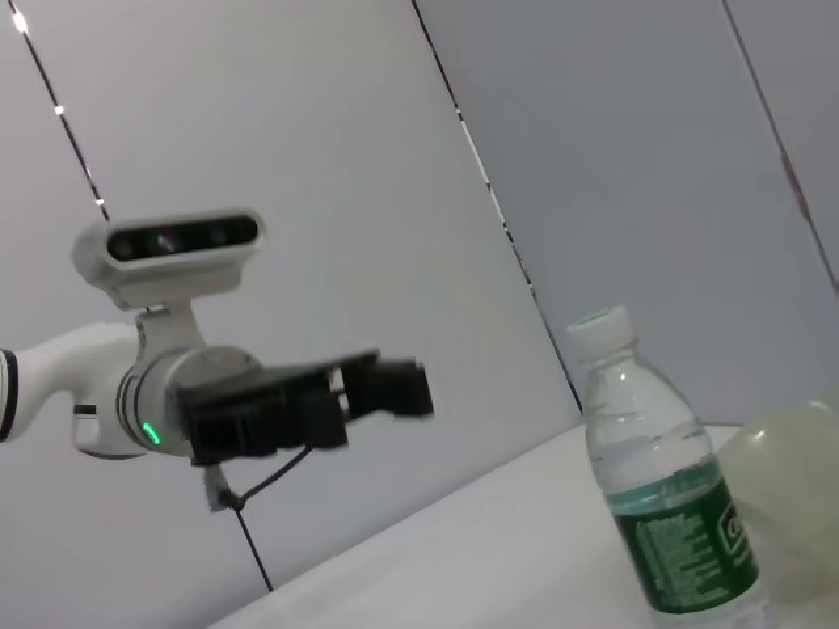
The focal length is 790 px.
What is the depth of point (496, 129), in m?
0.881
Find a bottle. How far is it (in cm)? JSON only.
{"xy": [650, 452], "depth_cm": 38.6}
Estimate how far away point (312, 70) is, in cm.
87.3
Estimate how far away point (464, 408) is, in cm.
89.6
